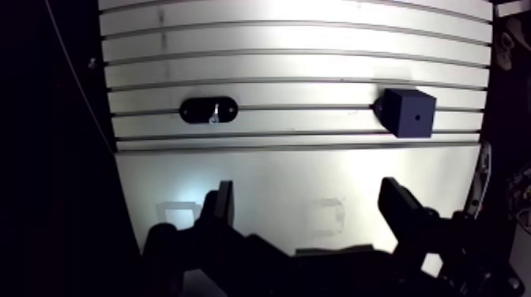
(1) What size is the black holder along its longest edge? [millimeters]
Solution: 105 millimeters
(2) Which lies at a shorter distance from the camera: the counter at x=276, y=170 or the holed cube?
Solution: the holed cube
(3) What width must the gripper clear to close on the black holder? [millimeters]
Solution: 44 millimeters
